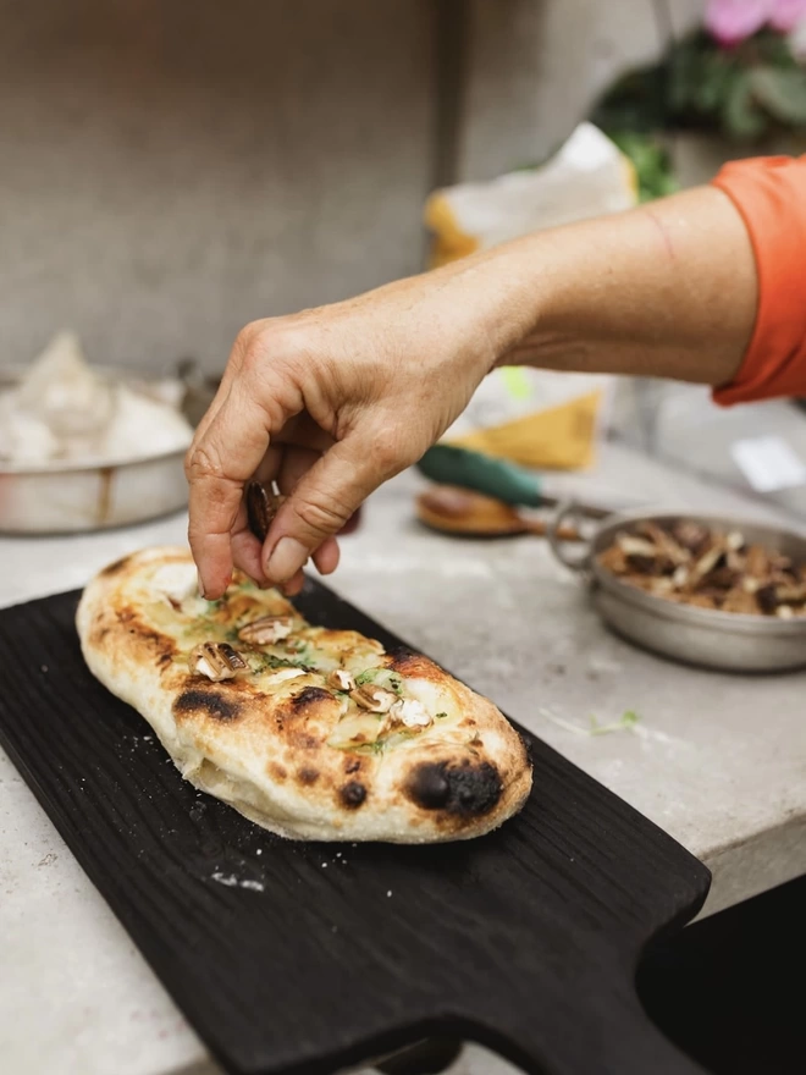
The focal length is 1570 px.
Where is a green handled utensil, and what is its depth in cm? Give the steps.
Location: (492, 479)
Opposite edges: (424, 457), (609, 513)
Size in the image = sqrt((609 - 424)^2 + (513 - 457)^2) = 193 px
Physical size ≈ 10.6 cm
Distance from the camera = focal length * physical size / size in the image = 1570 * 10.6 / 193 = 86.2 cm
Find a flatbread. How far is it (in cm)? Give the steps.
Location: (297, 712)
Opposite edges: (81, 610), (513, 811)
Size in the image = sqrt((513 - 81)^2 + (811 - 610)^2) = 476 px
Physical size ≈ 17.5 cm
Distance from the camera = focal length * physical size / size in the image = 1570 * 17.5 / 476 = 57.7 cm
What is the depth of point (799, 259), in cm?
68.9
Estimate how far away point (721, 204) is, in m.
0.698
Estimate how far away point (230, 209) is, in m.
1.033
